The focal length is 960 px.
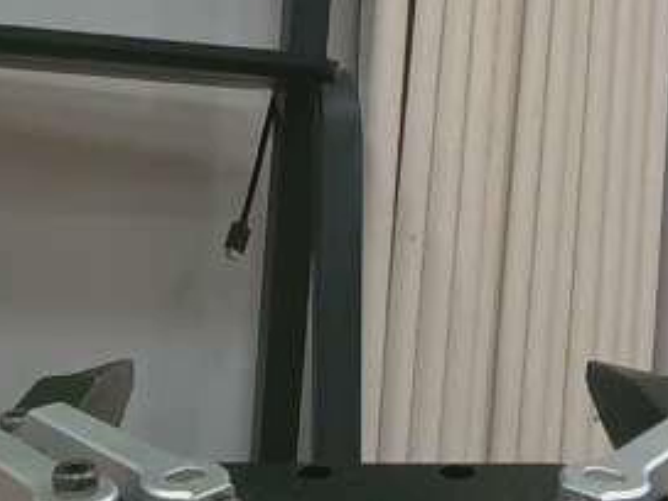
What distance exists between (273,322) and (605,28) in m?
0.480

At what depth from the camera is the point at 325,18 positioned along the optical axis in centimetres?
92.4

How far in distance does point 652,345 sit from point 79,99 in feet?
2.290

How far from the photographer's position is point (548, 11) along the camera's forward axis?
39.74 inches

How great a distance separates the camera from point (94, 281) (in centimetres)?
103.0

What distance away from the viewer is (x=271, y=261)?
0.965 meters

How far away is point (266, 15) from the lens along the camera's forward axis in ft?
3.456

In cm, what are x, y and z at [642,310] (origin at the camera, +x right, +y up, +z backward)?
(35.0, -6.7, -111.0)

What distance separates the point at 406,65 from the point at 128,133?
0.305m

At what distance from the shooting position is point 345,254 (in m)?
0.820

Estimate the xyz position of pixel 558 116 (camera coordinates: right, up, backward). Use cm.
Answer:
(24.1, 14.5, -103.0)

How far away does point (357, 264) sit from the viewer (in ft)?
2.702

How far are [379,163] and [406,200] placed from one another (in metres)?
0.047

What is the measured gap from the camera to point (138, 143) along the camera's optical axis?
102.4 cm

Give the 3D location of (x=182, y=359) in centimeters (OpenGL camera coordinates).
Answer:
(-16.9, -12.1, -108.2)

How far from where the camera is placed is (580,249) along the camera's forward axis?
1064 mm

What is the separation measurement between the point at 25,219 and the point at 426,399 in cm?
45.7

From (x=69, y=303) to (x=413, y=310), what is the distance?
1.195 feet
